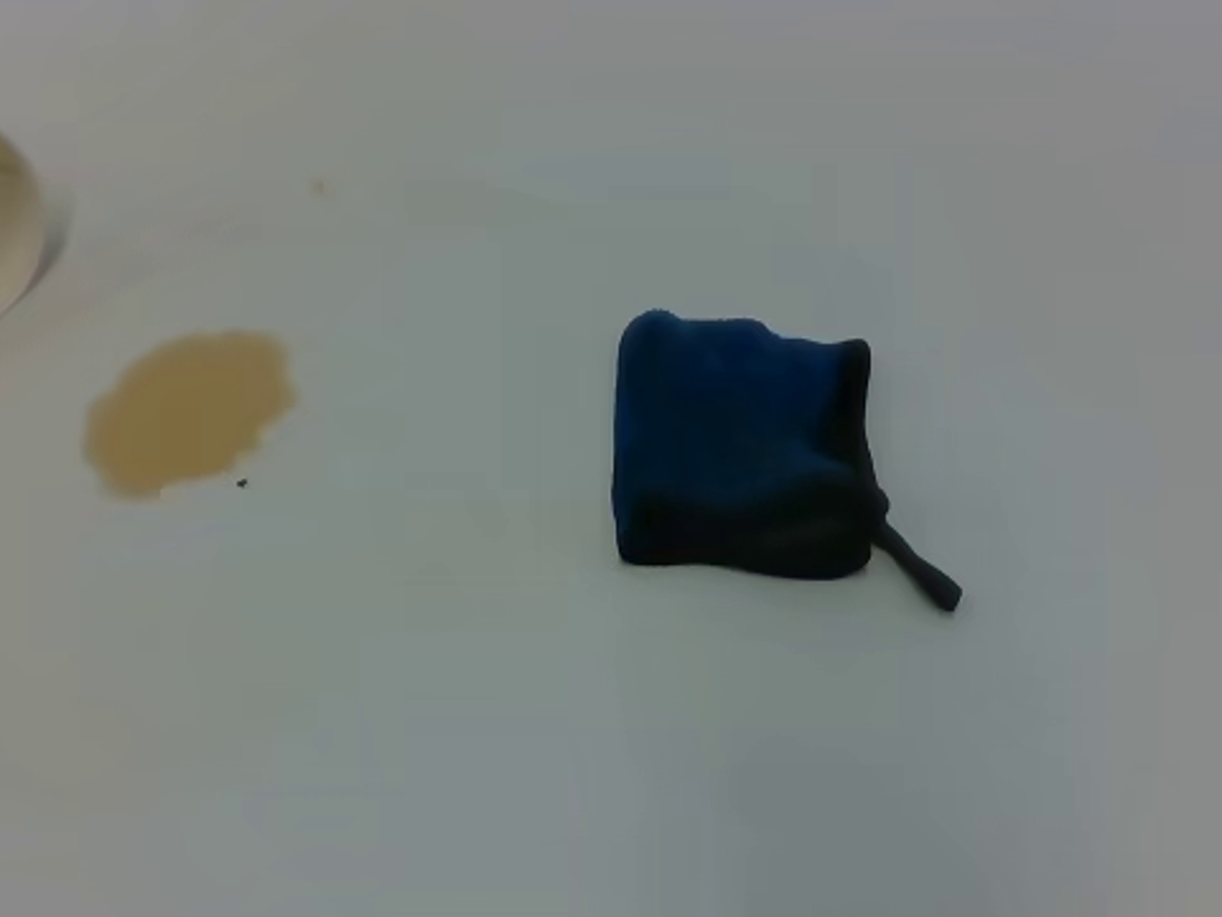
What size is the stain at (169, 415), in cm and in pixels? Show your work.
Real size: about 8.3 cm
Opposite edges: (84, 443), (285, 378)
Apparent size = sqrt((285 - 84)^2 + (443 - 378)^2) = 211 px
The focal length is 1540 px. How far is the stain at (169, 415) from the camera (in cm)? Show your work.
Depth = focal length * real size / apparent size = 1540 * 8.3 / 211 = 60.6 cm
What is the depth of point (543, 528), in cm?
58.3
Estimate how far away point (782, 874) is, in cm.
50.2
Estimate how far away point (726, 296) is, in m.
0.642
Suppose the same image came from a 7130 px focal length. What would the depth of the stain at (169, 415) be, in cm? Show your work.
Depth = focal length * real size / apparent size = 7130 * 8.3 / 211 = 280.5 cm
